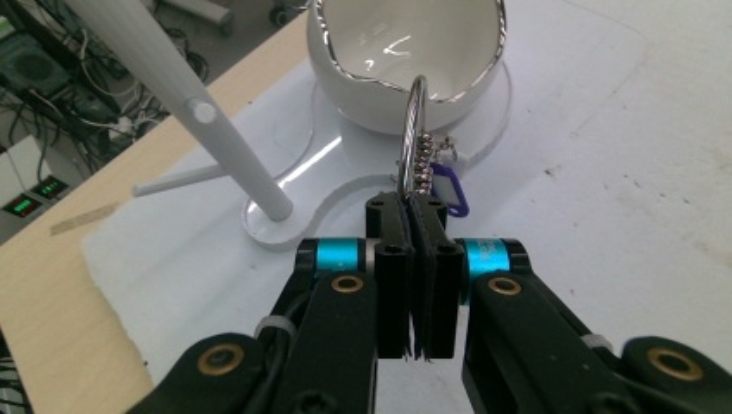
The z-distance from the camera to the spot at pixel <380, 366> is 23.6 cm.
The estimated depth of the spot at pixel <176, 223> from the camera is 30.8 cm.
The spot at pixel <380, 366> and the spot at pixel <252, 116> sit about 24.4 cm from each other.
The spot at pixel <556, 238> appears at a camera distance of 25.4 cm.
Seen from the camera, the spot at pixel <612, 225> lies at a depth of 25.3 cm.
